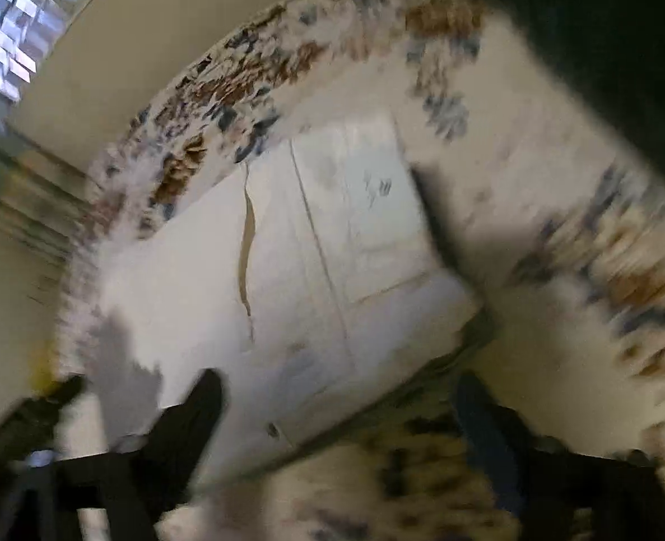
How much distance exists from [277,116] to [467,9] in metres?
0.281

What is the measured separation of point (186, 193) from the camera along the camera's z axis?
0.398 metres

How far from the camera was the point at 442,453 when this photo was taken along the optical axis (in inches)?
6.89

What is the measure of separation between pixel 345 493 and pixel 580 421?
0.153 metres

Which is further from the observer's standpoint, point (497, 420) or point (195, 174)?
point (195, 174)

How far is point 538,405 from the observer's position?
161 millimetres

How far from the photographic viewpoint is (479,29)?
292 millimetres

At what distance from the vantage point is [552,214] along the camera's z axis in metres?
0.198

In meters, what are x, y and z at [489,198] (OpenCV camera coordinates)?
(0.112, -0.052, 0.224)

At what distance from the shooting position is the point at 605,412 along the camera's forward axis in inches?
5.49

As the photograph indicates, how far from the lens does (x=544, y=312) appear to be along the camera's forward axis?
7.09 inches

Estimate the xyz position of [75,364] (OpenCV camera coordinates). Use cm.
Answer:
(-39.3, 14.1, 40.1)

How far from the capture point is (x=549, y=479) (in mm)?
56

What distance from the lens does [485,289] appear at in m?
0.203

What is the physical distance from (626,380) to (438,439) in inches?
4.85

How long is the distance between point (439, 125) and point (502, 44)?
14.4 cm

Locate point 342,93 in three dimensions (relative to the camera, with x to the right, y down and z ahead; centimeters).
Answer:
(0.9, -19.2, 33.8)

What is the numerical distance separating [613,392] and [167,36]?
1.389 meters

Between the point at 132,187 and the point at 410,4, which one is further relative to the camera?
the point at 132,187

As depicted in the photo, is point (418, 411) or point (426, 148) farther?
point (426, 148)

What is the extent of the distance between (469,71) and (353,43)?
0.568ft

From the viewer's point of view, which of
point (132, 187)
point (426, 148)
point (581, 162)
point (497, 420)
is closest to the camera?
point (497, 420)

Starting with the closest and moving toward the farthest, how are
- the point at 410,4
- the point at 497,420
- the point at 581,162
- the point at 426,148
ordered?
1. the point at 497,420
2. the point at 581,162
3. the point at 426,148
4. the point at 410,4
